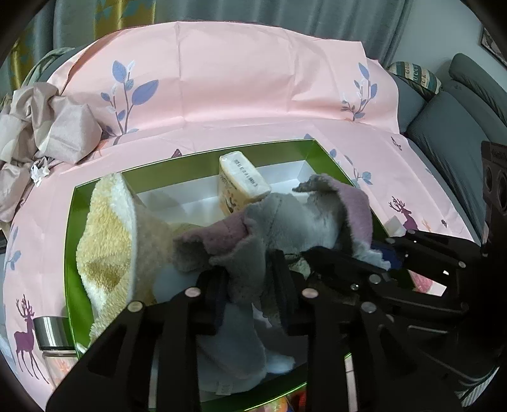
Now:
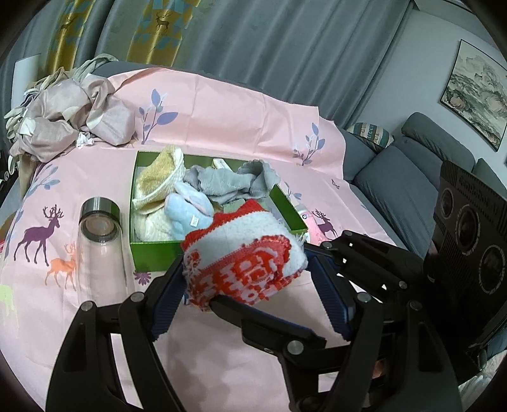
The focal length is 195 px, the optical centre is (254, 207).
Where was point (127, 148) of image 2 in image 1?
[93, 161]
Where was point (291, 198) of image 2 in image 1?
[361, 184]
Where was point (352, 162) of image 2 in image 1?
[405, 111]
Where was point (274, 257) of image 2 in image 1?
moved
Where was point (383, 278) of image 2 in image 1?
on the gripper
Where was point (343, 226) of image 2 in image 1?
[424, 217]
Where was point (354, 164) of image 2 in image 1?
[407, 113]
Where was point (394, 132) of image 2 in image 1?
[437, 74]
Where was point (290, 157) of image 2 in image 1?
[338, 110]
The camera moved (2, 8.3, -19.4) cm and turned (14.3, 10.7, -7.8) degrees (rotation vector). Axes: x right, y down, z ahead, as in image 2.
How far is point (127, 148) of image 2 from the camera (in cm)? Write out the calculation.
Match in image 1: (93, 161)
Lens distortion: too large to triangulate
Depth ~ 38.1 cm
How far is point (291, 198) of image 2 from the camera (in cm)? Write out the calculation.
Match in image 1: (361, 184)
Lens distortion: too large to triangulate
Depth ~ 50.6 cm
